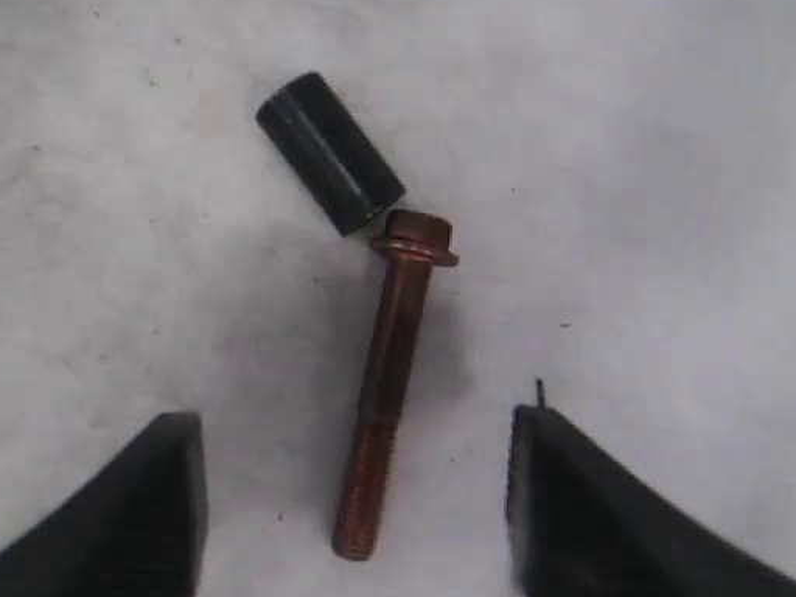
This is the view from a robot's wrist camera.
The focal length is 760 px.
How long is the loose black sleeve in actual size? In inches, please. 1.3 inches
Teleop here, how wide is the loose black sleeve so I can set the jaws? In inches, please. 0.7 inches
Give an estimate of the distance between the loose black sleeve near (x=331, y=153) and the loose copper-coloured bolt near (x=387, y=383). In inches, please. 2.0 inches
